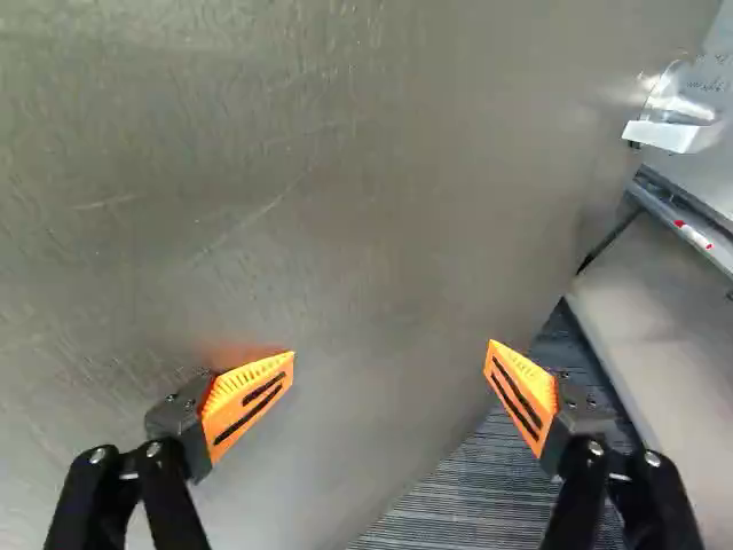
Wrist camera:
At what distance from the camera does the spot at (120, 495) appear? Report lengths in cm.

9.5 cm

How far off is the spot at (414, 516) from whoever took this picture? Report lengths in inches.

31.9 in

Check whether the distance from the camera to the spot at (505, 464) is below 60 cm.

no

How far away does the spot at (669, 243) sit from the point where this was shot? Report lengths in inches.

37.6 in

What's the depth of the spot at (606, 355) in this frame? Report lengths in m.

1.131 m

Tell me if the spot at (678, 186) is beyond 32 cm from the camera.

yes

